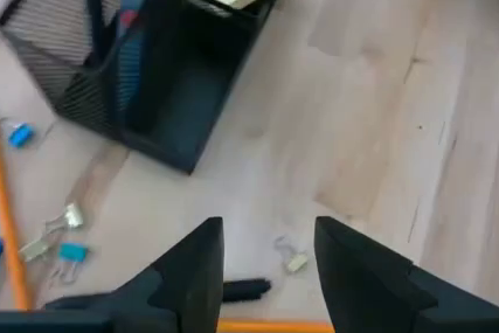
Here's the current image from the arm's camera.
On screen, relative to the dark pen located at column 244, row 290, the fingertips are higher.
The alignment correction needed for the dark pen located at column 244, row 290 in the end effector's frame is 0.5 cm left and 10.4 cm down.
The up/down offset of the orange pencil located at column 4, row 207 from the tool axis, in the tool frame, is 5.0 cm down.
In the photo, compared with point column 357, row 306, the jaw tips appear higher.
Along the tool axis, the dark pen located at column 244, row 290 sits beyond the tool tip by 10.7 cm.
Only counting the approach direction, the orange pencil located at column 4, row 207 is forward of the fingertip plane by 11.9 cm.
